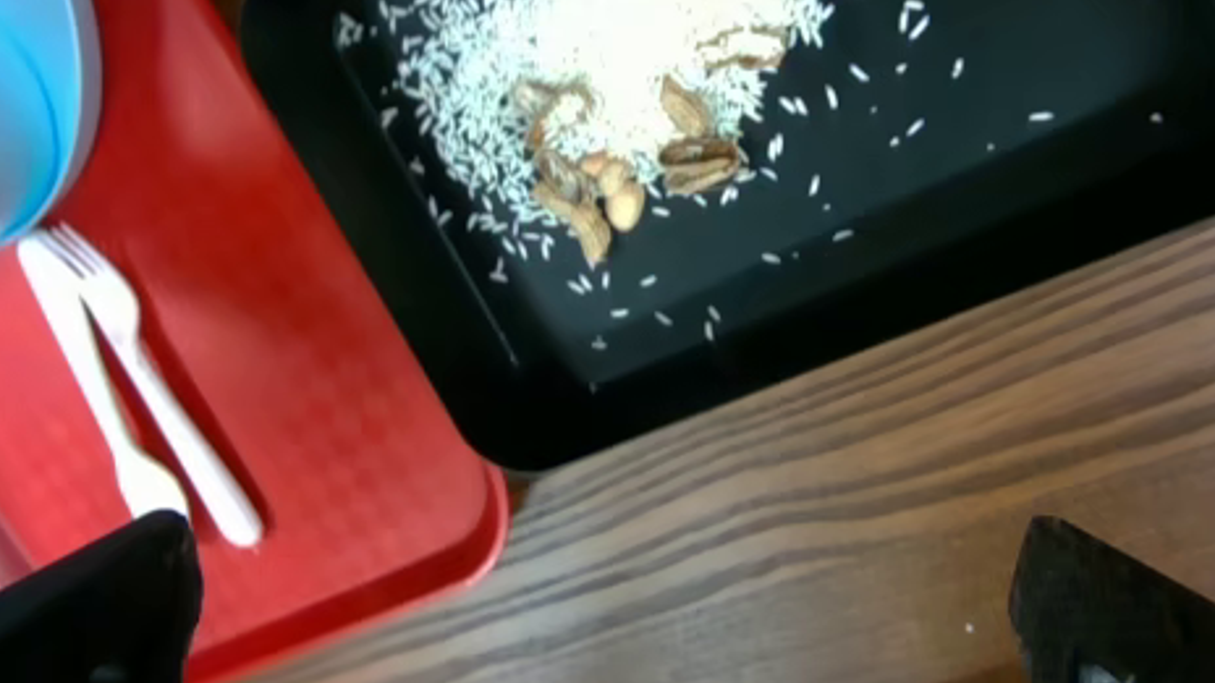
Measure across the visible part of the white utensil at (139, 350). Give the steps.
Actual size ≈ 15.7 cm
Opposite edges: (64, 228), (256, 540)
Size in pixels = sqrt((256 - 64)^2 + (540 - 228)^2) = 366 px
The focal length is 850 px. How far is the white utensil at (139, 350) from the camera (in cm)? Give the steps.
Distance from the camera = focal length * actual size / size in pixels = 850 * 15.7 / 366 = 36.5 cm
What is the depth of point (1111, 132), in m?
0.245
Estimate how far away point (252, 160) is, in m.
0.327
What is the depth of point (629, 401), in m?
0.301
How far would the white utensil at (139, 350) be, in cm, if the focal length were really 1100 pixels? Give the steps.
Distance from the camera = focal length * actual size / size in pixels = 1100 * 15.7 / 366 = 47.2 cm
